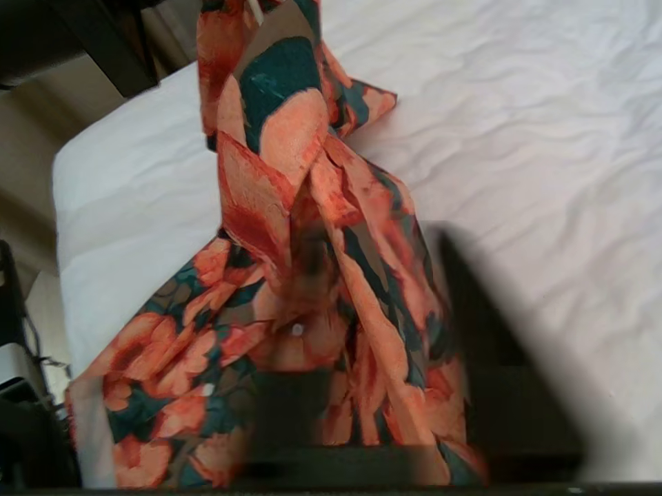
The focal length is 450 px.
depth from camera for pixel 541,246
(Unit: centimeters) The depth is 42.9 centimeters.
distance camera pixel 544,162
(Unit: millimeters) Depth: 473 millimeters.
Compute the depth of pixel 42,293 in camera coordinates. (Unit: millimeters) Somewhere near 1418 millimeters.
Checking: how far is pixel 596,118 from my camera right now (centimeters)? I'd estimate 47.9 centimeters.
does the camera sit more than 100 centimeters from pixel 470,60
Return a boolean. False
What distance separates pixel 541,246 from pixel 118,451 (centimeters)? 47.7 centimeters or so.
